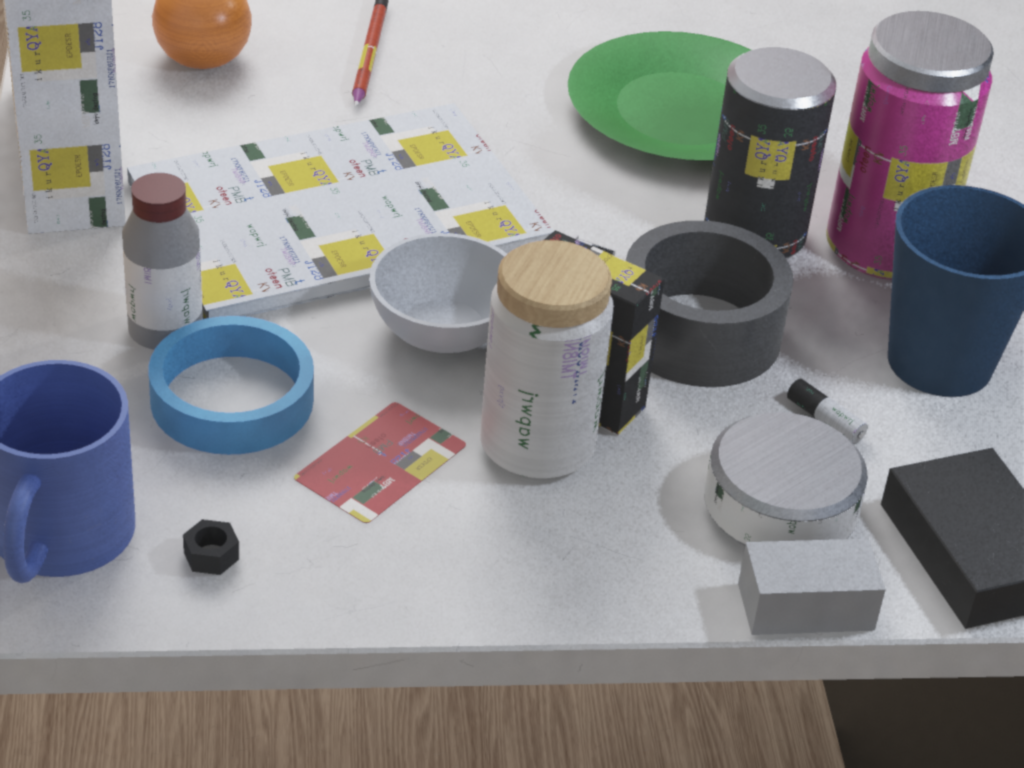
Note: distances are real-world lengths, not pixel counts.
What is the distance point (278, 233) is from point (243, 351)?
0.107 metres

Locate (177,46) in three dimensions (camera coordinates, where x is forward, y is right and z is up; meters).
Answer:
(1.409, -0.225, 0.227)

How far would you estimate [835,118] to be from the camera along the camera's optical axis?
1.450 metres

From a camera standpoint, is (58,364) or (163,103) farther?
(163,103)

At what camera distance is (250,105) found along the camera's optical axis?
1.412 m

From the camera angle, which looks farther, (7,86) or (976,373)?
(7,86)

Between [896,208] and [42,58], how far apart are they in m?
0.514

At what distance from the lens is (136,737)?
2.156 meters

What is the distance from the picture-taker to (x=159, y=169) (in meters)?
1.328

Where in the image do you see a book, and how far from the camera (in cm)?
(340, 205), 131.2 cm

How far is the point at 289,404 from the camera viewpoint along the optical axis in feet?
3.765

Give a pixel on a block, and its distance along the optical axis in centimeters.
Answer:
[811, 586], 105.9 centimeters

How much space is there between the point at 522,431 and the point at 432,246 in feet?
0.582

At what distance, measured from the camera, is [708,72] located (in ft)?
4.832

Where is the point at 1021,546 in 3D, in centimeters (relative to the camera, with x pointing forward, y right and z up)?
(109.5, 26.6, -8.5)

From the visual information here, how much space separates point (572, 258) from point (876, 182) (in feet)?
0.840

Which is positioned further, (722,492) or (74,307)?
(74,307)

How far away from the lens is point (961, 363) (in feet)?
3.959

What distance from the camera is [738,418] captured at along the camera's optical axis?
3.941 feet
